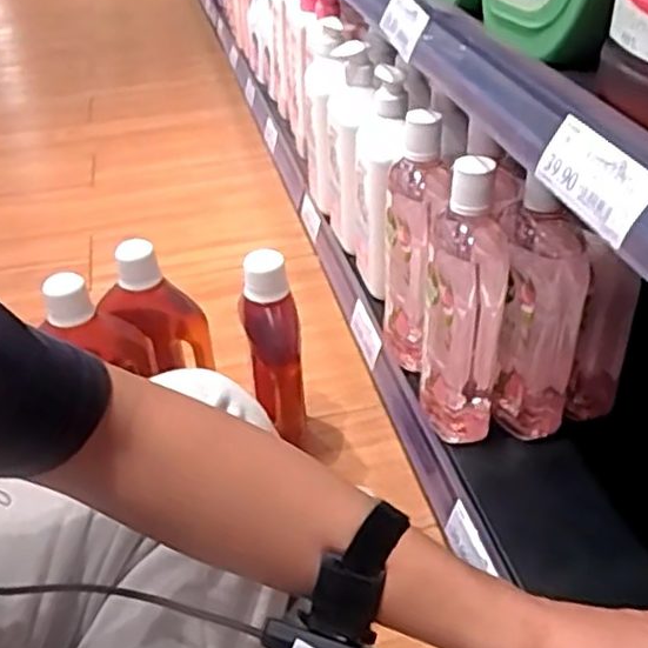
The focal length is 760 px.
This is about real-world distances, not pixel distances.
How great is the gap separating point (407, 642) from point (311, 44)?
0.89 m

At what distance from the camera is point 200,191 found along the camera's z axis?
1519mm

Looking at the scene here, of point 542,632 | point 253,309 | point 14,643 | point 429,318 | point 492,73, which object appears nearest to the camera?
point 542,632

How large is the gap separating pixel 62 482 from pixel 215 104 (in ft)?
5.62

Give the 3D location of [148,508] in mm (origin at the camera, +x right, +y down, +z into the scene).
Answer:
(-96, 101, 411)

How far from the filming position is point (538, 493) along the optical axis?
2.185 ft

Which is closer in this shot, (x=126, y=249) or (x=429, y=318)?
(x=429, y=318)

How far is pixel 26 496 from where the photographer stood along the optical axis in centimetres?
54.2

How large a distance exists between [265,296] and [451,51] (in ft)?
0.95

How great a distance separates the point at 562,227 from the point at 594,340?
0.15 meters

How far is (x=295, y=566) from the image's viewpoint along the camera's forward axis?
0.41 meters

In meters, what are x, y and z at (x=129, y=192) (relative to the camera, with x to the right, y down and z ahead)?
(-0.391, -0.265, 1.536)

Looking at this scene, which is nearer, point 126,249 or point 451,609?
point 451,609

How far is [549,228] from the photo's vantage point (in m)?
0.65

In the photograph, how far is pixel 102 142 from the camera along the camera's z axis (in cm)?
172.5

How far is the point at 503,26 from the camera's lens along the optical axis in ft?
1.83

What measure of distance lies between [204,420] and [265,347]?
360mm

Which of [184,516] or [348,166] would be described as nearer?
[184,516]

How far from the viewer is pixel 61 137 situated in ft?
5.91

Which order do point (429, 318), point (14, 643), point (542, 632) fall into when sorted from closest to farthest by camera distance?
point (542, 632)
point (14, 643)
point (429, 318)

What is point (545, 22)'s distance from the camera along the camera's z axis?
0.52 metres

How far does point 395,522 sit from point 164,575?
0.19m

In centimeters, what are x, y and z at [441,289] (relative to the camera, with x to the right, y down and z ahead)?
(10.2, -2.9, 66.1)
